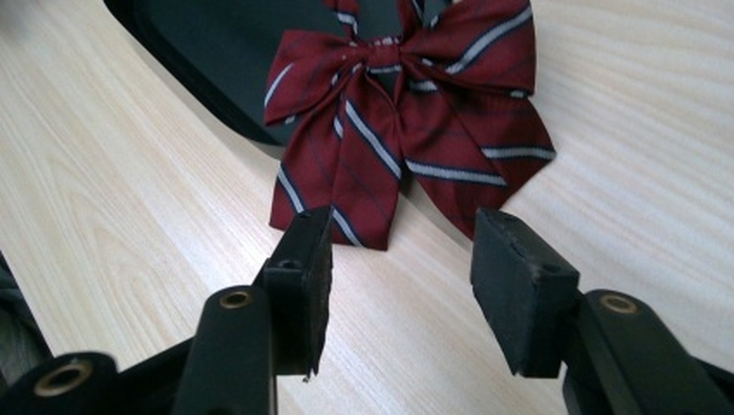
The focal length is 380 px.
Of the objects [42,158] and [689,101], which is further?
[42,158]

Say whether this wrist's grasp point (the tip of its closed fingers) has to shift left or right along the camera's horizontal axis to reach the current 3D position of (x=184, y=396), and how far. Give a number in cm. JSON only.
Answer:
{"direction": "left", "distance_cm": 3.2}

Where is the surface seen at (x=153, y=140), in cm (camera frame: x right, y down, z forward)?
(-15.0, -4.7, 26.3)

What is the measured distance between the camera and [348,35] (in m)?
0.18

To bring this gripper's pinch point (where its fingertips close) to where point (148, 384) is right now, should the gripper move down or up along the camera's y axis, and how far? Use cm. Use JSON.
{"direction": "down", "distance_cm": 2.3}

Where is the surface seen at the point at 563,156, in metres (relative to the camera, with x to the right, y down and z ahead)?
(0.095, -0.024, 0.181)

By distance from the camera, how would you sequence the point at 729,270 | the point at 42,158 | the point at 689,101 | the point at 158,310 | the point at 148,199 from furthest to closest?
the point at 42,158
the point at 148,199
the point at 158,310
the point at 689,101
the point at 729,270

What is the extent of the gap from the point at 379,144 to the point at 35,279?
266mm

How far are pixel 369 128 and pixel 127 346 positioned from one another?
0.20m

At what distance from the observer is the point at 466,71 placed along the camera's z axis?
16.2 cm

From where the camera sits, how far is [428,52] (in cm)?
16.4

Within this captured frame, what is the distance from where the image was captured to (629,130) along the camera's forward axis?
0.17m

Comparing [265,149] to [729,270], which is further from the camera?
[265,149]

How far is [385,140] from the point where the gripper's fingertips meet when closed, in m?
0.07

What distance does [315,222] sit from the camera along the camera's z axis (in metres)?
0.09

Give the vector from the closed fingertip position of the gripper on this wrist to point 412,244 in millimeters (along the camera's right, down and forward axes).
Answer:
(15, 12, 78)

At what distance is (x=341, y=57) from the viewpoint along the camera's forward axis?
175mm

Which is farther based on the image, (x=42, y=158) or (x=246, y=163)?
(x=42, y=158)

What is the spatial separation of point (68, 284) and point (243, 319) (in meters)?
0.26

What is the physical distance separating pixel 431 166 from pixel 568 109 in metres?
0.08

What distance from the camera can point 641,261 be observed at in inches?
6.30

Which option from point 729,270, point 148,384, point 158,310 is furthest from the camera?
point 158,310

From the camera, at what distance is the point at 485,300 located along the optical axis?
0.09 metres

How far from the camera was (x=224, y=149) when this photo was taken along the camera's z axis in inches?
9.55

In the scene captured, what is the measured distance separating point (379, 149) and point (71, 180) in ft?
0.81

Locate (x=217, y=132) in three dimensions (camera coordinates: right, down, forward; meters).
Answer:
(-0.099, -0.050, 0.248)

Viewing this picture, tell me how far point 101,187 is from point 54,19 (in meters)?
0.20
